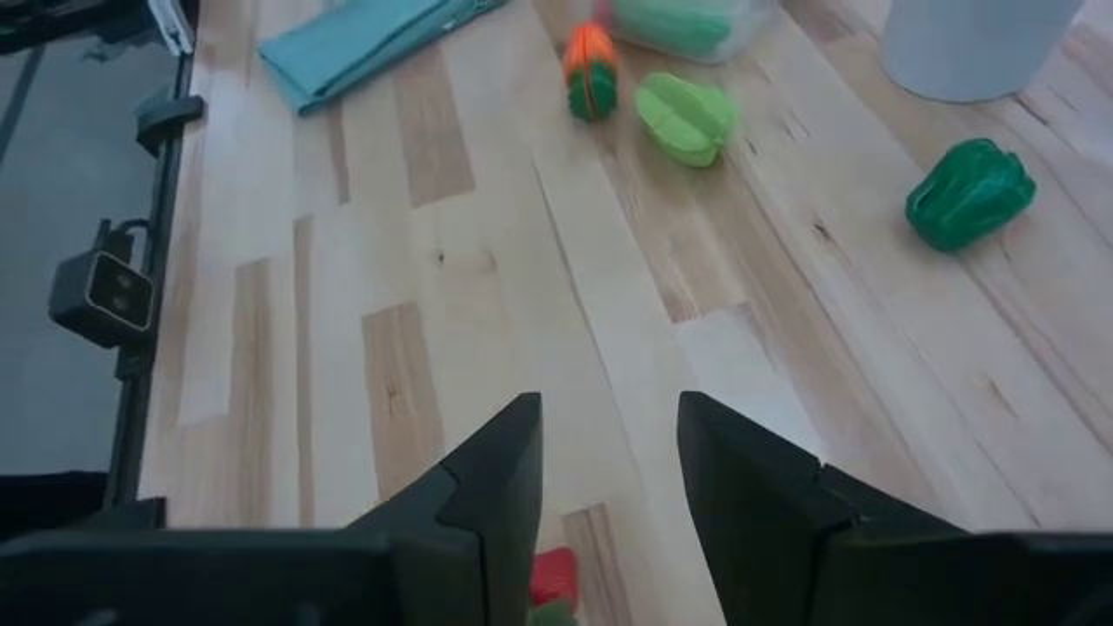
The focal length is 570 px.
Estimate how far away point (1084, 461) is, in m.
0.25
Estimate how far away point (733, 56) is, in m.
0.41
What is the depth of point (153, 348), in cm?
36.6
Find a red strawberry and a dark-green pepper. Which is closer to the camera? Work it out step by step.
Red strawberry: pixel (553, 583), depth ≈ 23.7 cm
Dark-green pepper: pixel (976, 192), depth ≈ 28.2 cm
Compare the depths: 23.7 < 28.2
Answer: red strawberry
